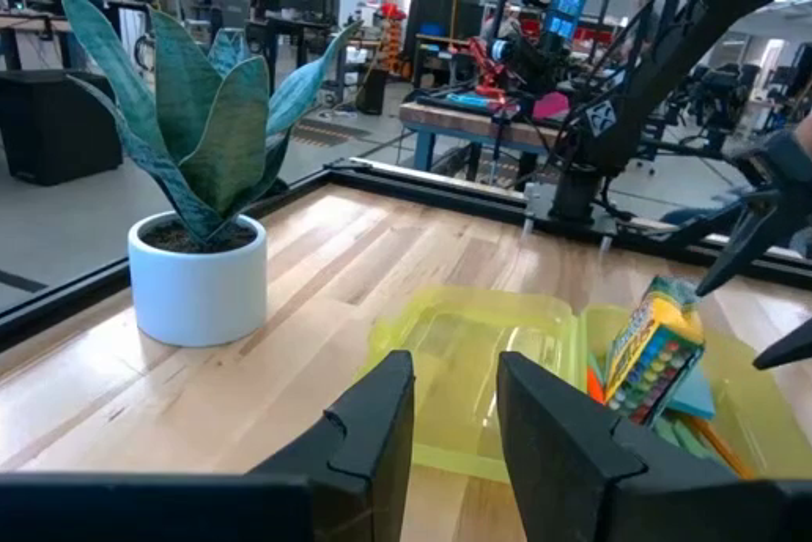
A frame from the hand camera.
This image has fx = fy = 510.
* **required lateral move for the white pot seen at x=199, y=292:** Left
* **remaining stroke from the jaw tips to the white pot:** 9.0 inches
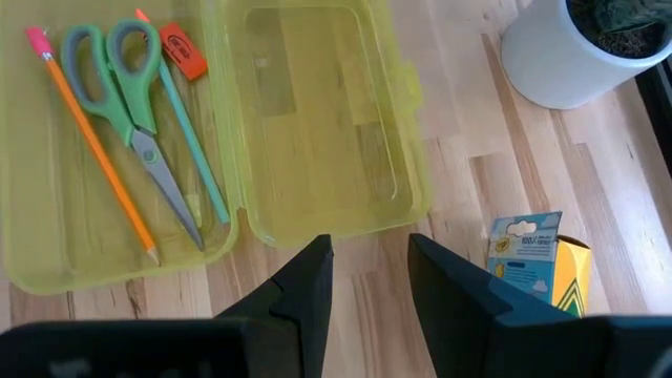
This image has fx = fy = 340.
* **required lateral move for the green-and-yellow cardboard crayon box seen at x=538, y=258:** Right
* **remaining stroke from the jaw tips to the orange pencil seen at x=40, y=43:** 7.0 inches
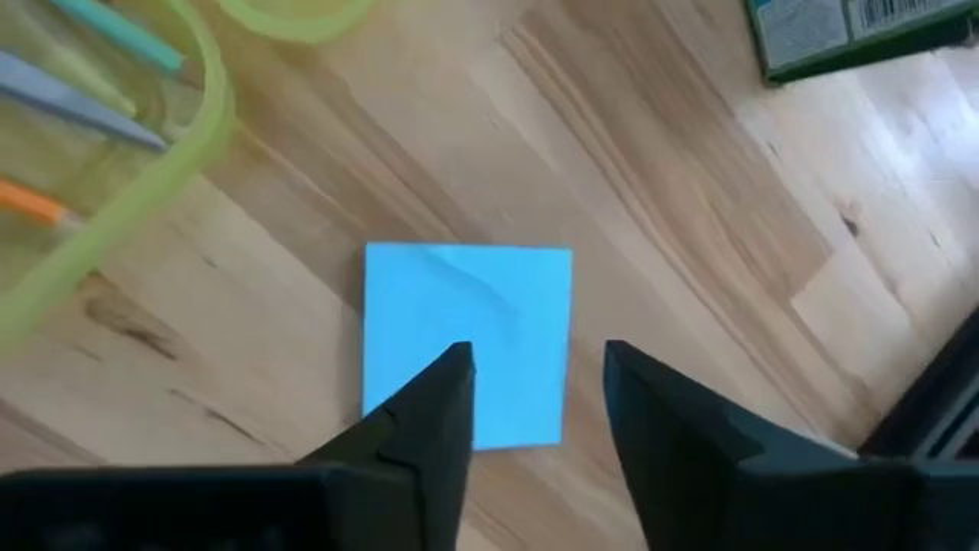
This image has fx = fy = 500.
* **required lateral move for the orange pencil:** Left
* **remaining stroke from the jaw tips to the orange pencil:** 1.9 inches
